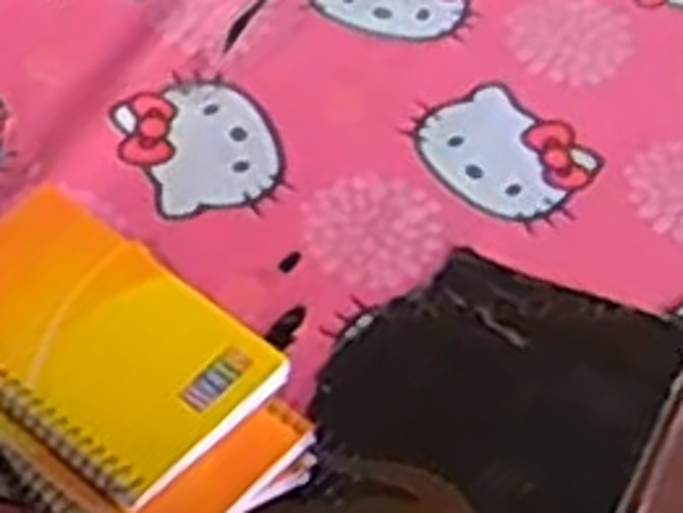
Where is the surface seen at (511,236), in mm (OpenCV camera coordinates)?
(77, -9, 720)

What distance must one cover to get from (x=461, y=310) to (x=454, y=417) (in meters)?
0.06

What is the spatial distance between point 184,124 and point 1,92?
0.09m

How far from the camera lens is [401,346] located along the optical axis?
664 millimetres

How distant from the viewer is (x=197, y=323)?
60.1 centimetres

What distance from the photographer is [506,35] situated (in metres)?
0.82

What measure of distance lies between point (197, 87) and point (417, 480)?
24.5 centimetres

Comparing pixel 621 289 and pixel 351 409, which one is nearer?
pixel 351 409

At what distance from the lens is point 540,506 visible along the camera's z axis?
0.62 m

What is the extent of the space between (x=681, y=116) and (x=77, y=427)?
1.217 ft

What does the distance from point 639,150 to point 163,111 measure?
23.1cm

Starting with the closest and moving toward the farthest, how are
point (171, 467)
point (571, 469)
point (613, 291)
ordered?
point (171, 467)
point (571, 469)
point (613, 291)

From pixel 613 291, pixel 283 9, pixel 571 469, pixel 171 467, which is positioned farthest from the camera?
pixel 283 9

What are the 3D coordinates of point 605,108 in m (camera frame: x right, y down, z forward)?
(0.130, -0.073, 0.783)

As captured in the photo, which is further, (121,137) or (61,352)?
(121,137)

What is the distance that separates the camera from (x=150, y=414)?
58.0cm

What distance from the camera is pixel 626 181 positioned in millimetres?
756

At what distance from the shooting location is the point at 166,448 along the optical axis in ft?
1.88

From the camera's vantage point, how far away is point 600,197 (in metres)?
0.75

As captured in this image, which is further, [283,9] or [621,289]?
[283,9]

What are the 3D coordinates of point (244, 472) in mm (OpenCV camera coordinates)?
(-36, 80, 582)

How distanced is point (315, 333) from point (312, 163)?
107 mm

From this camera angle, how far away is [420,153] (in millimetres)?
751
